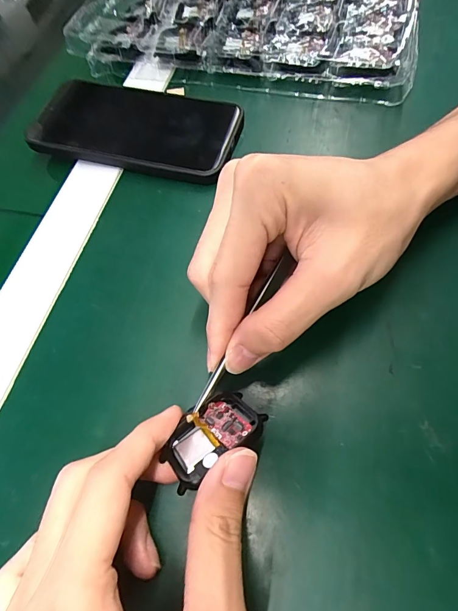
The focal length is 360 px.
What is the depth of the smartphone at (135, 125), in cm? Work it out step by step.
Edges: (39, 114), (235, 146)
Physical size across the line of sight: about 15.5 cm
Apparent size = sqrt((235 - 39)^2 + (146 - 114)^2) = 199 px
Distance = focal length * physical size / apparent size = 360 * 15.5 / 199 = 28.0 cm
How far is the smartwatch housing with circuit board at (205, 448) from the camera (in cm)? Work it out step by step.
Edges: (175, 475), (267, 414)
Physical size across the line of sight: about 5.1 cm
Apparent size = sqrt((267 - 175)^2 + (475 - 414)^2) = 110 px
Distance = focal length * physical size / apparent size = 360 * 5.1 / 110 = 16.7 cm
